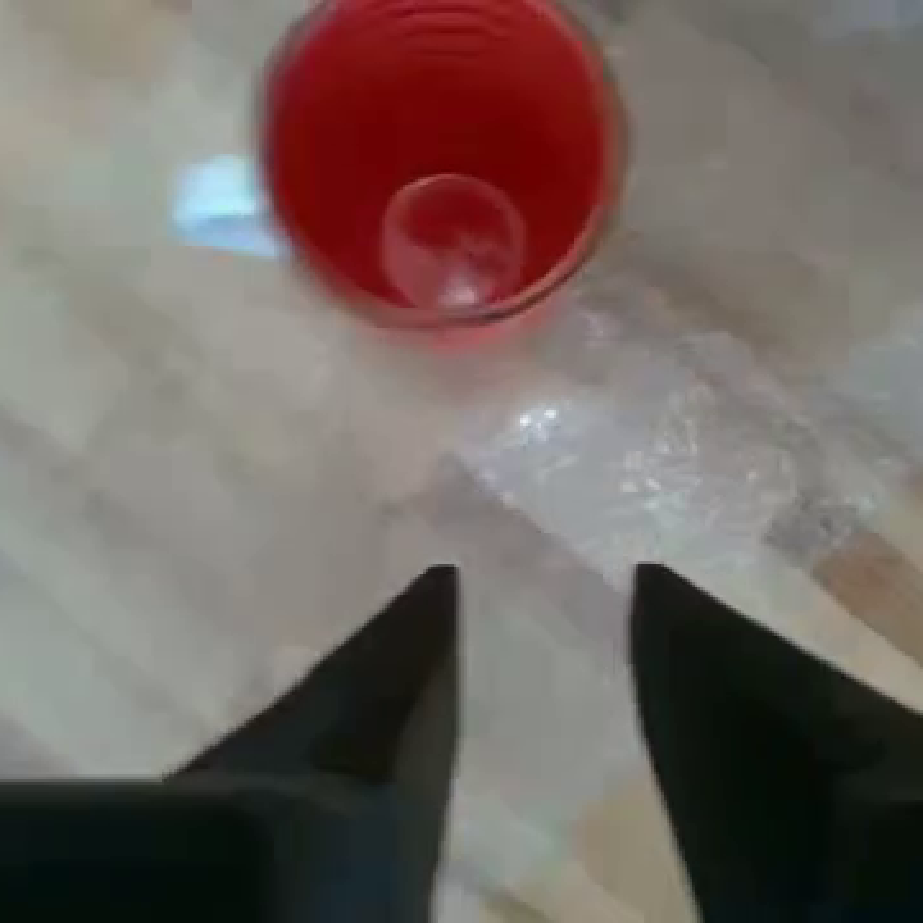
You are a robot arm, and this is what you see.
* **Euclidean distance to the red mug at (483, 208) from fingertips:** 21.5 cm
